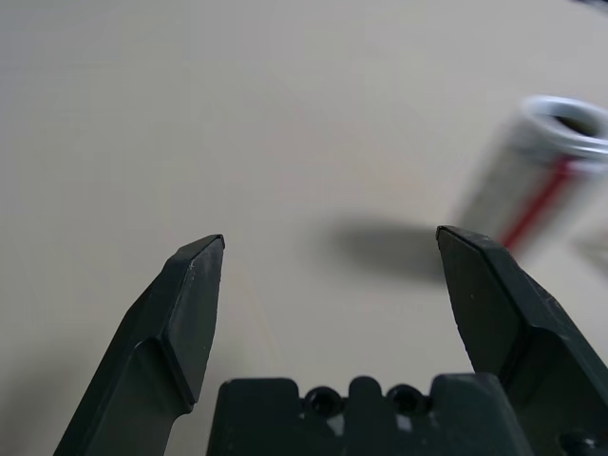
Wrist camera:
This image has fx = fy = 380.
<question>The point at (237, 385) is how far from the camera? Tell me briefly.</question>
<answer>The camera depth at the point at (237, 385) is 6.5 cm.</answer>
<question>Can you tell if the point at (572, 107) is closer to the camera than the point at (107, 372)? (Y/N)</question>
<answer>N</answer>
<question>Work out which of the point at (520, 285) and the point at (491, 396) is closer to the camera. Use a full sentence.</question>
<answer>Between the point at (520, 285) and the point at (491, 396), the one that comes first in depth is the point at (491, 396).</answer>
<question>What is the distance between the point at (491, 396) and the point at (237, 385), measured point to point? Use a full sentence.</question>
<answer>Measured point to point, the point at (491, 396) and the point at (237, 385) are 4.2 cm apart.</answer>
<question>In this picture, how far from the camera is the point at (73, 432)? Tell me briefly.</question>
<answer>The camera depth at the point at (73, 432) is 6.1 cm.</answer>
